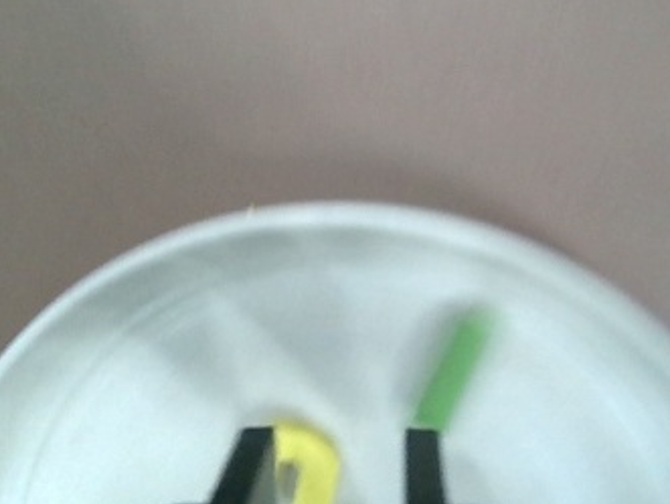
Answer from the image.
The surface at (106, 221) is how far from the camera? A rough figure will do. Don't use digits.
Eight inches.
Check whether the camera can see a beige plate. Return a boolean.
True
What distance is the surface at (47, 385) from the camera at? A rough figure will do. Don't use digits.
Seven inches.
